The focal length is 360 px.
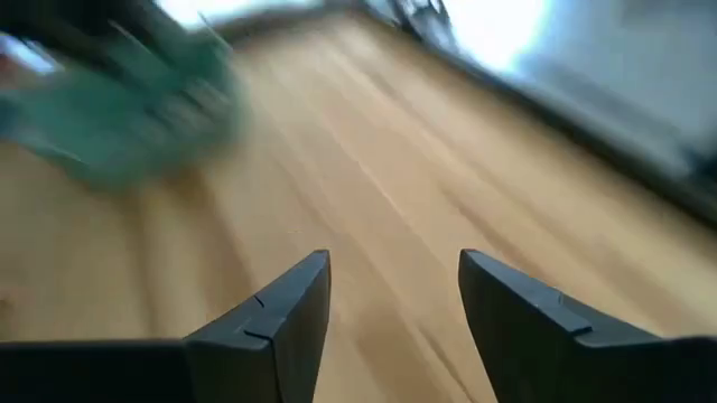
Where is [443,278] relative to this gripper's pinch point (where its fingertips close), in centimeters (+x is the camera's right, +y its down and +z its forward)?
(4.9, 4.0, 17.1)

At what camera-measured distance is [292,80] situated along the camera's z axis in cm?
48.0

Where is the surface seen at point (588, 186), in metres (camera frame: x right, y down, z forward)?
(0.201, -0.014, 0.324)

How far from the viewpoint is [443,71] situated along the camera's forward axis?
1.518ft

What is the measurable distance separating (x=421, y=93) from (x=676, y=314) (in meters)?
0.32

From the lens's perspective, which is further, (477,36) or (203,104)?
(477,36)

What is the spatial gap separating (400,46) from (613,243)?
370 millimetres

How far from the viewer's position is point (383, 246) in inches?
11.90

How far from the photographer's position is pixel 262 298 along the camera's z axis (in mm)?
73

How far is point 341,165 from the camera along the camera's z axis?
369 millimetres

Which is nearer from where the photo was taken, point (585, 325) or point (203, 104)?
point (585, 325)

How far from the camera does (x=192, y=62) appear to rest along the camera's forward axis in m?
0.43

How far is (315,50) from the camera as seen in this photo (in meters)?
0.53

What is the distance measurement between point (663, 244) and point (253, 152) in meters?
0.38

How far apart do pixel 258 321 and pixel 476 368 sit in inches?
8.46

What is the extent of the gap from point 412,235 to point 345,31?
389 mm

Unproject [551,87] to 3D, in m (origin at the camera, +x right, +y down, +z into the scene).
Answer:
(0.222, -0.136, 0.431)

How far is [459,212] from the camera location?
12.54 inches

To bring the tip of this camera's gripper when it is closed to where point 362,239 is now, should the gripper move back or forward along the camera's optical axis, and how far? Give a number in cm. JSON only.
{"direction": "forward", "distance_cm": 20.0}

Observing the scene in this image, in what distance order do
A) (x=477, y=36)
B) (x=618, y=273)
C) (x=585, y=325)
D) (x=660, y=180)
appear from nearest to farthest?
(x=585, y=325), (x=618, y=273), (x=660, y=180), (x=477, y=36)

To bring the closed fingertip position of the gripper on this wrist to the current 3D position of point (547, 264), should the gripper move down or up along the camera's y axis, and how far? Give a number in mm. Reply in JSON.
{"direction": "down", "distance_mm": 30}

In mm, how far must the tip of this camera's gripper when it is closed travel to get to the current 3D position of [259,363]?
63

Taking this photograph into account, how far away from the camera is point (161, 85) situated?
438 millimetres

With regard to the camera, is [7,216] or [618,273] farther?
[7,216]

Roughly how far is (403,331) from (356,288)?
0.160 ft

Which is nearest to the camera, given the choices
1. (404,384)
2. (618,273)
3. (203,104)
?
(404,384)

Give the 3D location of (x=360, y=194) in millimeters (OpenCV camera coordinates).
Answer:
(-5, -7, 342)
